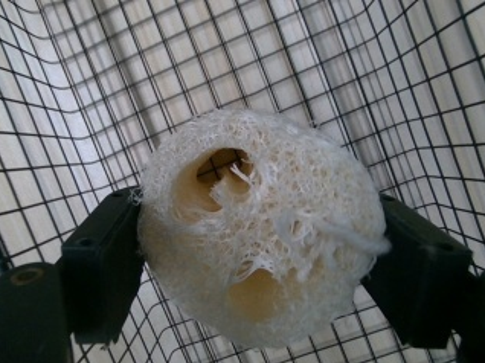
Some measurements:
Measured across, the loofah comes to five centimetres.
The range from the camera to the loofah is seven centimetres.
